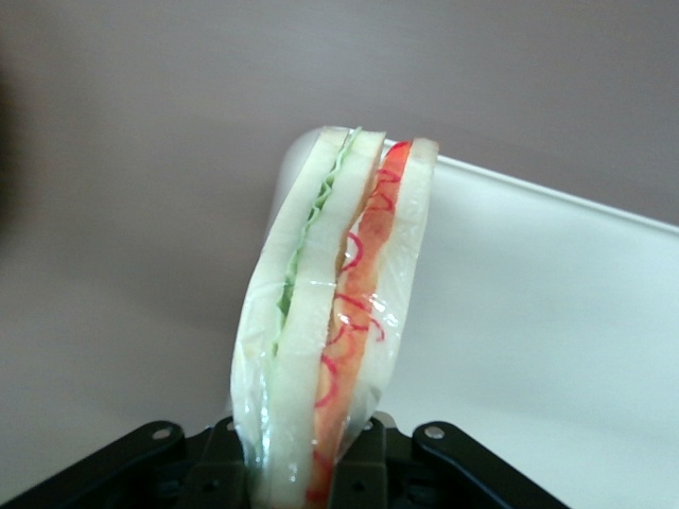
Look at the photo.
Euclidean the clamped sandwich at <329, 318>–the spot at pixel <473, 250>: 19.9 cm
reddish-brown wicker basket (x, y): no reddish-brown wicker basket in view
